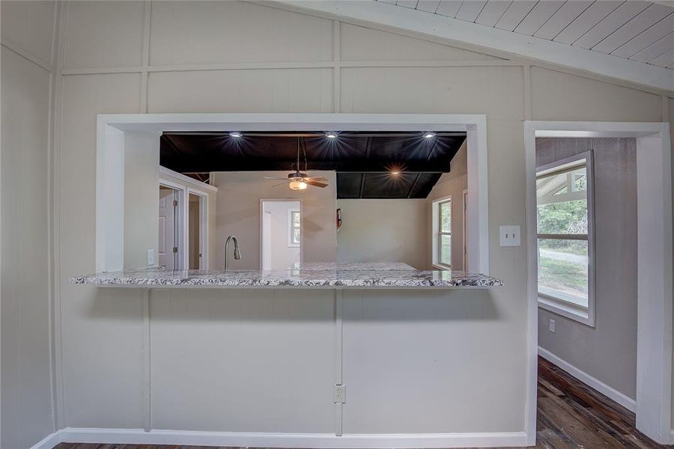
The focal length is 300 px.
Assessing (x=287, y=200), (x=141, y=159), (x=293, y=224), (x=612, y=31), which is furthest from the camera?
(x=293, y=224)

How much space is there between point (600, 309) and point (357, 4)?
2.91 meters

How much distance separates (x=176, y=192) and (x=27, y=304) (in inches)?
103

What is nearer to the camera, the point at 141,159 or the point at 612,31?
the point at 612,31

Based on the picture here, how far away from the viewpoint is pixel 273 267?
7.10 metres

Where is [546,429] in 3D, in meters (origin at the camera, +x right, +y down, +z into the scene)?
(1.35, 1.33, 1.95)

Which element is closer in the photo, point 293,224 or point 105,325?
point 105,325

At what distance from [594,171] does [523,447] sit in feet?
7.05

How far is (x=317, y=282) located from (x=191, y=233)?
4.18 meters

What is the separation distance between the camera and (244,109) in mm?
1776

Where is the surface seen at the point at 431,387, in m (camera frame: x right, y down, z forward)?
(0.56, 0.97, 1.79)

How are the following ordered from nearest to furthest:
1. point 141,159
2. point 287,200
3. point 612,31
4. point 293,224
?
point 612,31, point 141,159, point 287,200, point 293,224

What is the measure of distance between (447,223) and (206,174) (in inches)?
175

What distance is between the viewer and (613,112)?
176 cm

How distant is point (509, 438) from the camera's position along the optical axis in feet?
5.80

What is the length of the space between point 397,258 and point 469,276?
5052 mm

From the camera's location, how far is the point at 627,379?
7.30 feet

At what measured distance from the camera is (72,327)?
181cm

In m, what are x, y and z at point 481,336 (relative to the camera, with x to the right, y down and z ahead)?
(0.85, 0.66, 1.78)

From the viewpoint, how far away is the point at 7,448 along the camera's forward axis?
5.12 feet

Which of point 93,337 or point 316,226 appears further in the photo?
point 316,226

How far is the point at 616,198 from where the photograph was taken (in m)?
2.30

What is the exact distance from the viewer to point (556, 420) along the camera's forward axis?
204 centimetres
